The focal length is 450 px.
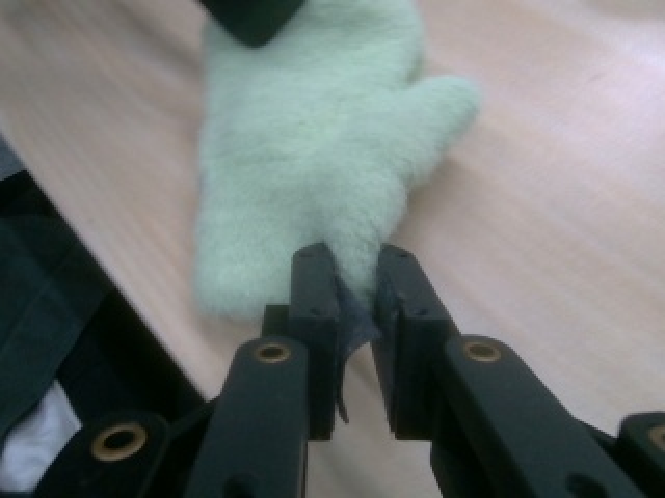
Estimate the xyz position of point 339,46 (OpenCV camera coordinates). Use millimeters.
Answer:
(2, -55, 122)

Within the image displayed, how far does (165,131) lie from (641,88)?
17.1cm

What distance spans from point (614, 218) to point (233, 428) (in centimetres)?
13.6

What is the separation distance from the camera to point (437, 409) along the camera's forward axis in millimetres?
70

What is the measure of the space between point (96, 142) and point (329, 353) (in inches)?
5.39

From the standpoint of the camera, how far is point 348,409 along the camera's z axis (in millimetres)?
117

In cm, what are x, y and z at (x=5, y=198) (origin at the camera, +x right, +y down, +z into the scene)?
(-24.1, -3.7, 31.7)

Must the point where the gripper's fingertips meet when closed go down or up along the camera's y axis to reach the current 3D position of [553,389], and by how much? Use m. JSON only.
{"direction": "down", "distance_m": 0.029}

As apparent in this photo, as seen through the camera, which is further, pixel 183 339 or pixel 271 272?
pixel 183 339

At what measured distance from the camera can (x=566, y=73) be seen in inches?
6.69

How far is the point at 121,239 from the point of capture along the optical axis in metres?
0.141

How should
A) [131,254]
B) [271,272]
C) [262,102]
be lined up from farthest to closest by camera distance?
[131,254], [262,102], [271,272]

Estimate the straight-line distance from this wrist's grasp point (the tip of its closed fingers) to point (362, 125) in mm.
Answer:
36

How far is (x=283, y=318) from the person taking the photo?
76mm

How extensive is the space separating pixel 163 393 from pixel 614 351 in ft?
0.656

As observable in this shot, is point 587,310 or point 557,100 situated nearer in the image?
point 587,310

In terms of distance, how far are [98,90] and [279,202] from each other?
0.391 feet

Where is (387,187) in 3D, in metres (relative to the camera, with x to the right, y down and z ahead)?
(0.012, -0.013, 0.098)

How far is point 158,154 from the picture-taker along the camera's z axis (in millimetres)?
157

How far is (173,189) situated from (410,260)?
0.095m

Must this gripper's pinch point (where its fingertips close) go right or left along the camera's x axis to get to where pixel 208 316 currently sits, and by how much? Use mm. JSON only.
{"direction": "left", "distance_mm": 37}

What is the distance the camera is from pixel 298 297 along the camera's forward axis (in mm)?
73

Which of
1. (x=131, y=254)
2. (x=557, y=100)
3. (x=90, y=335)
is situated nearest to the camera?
(x=131, y=254)

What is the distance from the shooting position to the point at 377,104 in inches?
4.47

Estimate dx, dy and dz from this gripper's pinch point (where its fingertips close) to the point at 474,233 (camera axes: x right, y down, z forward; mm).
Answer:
(41, -11, 27)

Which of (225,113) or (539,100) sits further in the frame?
(539,100)

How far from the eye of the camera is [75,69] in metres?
0.179
